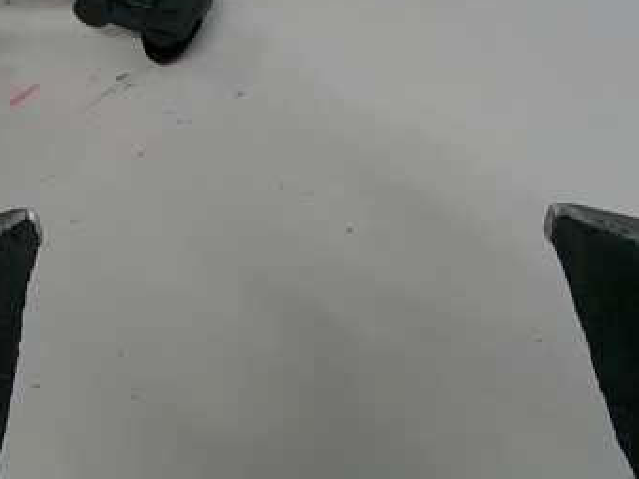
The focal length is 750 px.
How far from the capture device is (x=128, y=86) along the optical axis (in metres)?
0.225

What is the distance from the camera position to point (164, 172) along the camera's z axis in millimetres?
206

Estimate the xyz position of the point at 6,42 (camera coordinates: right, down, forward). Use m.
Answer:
(-0.105, -0.066, 0.235)

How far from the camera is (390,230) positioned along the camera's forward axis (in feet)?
0.623

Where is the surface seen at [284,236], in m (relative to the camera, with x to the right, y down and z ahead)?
(-0.009, -0.001, 0.191)

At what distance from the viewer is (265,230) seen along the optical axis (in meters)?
0.193

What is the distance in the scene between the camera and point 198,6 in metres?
0.233

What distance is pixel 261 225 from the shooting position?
0.637ft

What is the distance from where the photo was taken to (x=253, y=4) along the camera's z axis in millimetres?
250

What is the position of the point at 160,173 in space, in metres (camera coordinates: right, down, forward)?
(-0.045, -0.018, 0.205)

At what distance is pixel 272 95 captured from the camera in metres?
0.225

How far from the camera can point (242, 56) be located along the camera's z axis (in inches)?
9.23

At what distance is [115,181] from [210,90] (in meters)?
0.044
